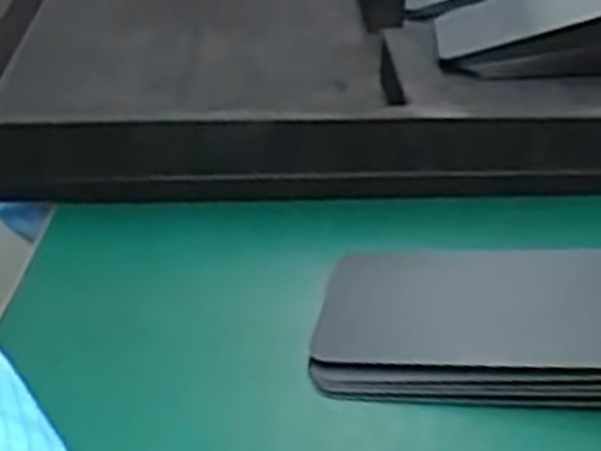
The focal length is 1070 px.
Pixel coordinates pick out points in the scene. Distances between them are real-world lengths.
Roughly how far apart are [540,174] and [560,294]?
0.090 metres

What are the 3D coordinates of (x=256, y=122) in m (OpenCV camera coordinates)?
(-0.018, -0.042, 0.440)

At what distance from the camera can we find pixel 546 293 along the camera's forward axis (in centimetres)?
37.8

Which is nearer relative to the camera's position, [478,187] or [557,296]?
[557,296]

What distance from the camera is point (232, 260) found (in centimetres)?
40.8

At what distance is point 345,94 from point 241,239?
14.1 cm

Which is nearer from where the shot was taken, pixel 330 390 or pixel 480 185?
pixel 330 390

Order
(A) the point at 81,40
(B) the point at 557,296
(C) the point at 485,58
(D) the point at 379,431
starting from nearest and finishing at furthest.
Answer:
(D) the point at 379,431
(B) the point at 557,296
(C) the point at 485,58
(A) the point at 81,40

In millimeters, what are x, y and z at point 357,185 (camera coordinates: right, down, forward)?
(24, -17, 455)

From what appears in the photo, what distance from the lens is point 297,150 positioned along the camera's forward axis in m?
0.446

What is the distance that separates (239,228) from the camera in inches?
17.10

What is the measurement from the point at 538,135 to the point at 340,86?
13.2 cm

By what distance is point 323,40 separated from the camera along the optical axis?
617mm

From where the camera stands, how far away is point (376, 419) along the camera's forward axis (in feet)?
1.077

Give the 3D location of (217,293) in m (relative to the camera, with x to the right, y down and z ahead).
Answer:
(-0.030, 0.025, 0.388)

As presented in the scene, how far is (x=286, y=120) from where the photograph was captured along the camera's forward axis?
0.439 m

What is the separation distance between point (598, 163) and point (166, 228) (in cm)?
18.2

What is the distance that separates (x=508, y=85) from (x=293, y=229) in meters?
0.172

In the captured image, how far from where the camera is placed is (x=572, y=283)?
38.1cm

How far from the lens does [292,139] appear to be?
17.47 inches

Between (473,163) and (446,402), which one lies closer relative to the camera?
(446,402)

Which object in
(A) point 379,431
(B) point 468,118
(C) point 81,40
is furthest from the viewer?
(C) point 81,40
